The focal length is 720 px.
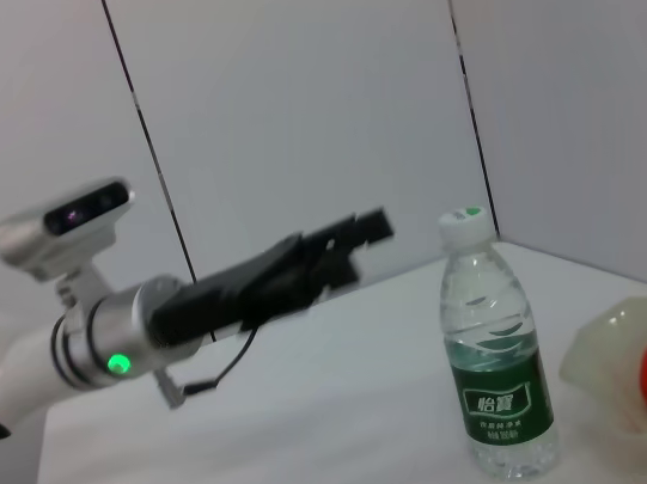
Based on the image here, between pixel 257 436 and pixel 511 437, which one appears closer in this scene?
pixel 511 437

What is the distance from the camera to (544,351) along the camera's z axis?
0.646 m

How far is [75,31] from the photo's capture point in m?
0.795

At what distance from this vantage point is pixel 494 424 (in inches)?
18.45

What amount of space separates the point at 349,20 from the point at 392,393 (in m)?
0.465

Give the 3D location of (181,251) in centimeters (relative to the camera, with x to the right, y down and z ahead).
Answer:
(-17.0, 1.1, 87.5)

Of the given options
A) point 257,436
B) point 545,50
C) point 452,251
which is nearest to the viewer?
point 452,251

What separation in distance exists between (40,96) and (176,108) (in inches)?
5.63

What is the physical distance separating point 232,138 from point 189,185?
76mm

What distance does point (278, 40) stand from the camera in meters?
0.856

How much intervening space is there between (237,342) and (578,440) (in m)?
0.461

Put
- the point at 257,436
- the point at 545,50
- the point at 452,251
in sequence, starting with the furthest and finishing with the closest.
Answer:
the point at 545,50 → the point at 257,436 → the point at 452,251

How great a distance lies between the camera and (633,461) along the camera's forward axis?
46.5cm

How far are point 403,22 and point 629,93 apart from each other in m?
0.326

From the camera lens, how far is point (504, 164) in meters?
0.909

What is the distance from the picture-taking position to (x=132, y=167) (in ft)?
2.749

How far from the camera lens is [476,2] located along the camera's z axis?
84.4 cm

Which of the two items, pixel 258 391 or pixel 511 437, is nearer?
pixel 511 437

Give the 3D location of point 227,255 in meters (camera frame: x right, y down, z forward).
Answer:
(-0.117, 0.016, 0.894)

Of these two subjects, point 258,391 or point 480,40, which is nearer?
point 258,391

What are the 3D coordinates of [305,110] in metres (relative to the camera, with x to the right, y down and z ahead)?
(-0.022, -0.161, 0.882)

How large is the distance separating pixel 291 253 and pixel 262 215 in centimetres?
45.5

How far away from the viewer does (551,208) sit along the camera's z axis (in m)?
0.843
